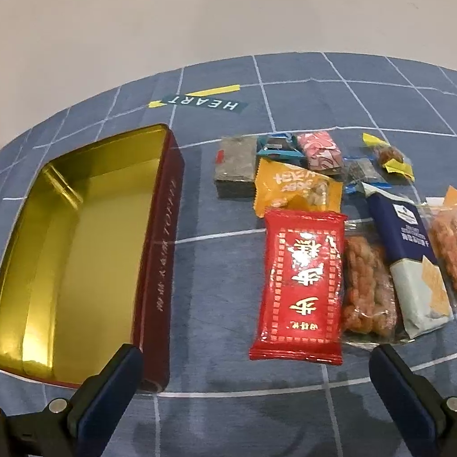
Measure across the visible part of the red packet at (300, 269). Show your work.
Physical size ≈ 10.4 cm
Opposite edges: (295, 359), (304, 211)
Apparent size = √((304 − 295)² + (359 − 211)²) = 148 px
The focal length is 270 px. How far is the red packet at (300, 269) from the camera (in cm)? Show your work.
Distance = focal length × physical size / apparent size = 270 × 10.4 / 148 = 19.0 cm
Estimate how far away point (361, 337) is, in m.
0.166
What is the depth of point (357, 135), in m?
0.263
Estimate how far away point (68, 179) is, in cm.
25.9
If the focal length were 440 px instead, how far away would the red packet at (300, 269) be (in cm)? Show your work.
Distance = focal length × physical size / apparent size = 440 × 10.4 / 148 = 30.9 cm
